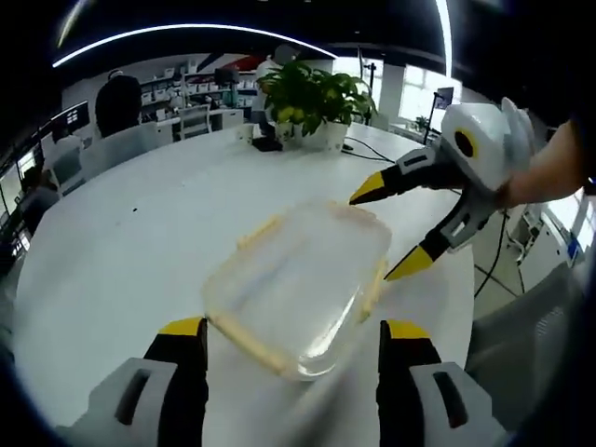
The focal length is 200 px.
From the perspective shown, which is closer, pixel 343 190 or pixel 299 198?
pixel 299 198

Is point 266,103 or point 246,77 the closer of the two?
point 266,103

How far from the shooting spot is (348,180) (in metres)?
0.454

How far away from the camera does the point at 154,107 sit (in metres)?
3.223

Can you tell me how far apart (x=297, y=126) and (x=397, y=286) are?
0.589 m

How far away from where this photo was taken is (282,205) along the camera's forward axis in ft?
1.129

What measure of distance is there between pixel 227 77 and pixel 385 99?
4.166m

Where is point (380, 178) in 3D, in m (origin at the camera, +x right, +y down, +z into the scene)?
(0.090, -0.055, 0.189)

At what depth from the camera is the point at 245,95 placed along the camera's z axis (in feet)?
15.001

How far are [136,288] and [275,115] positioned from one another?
2.210ft

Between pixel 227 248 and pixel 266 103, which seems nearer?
pixel 227 248

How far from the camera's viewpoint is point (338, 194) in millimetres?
390

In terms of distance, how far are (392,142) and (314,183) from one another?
3.082ft

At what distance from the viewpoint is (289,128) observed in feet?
2.119

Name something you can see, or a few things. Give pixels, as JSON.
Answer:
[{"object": "clear plastic food container", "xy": [300, 277]}]

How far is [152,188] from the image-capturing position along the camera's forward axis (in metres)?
0.387

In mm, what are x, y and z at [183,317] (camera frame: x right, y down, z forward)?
(-117, 91, 168)

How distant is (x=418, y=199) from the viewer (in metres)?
0.413
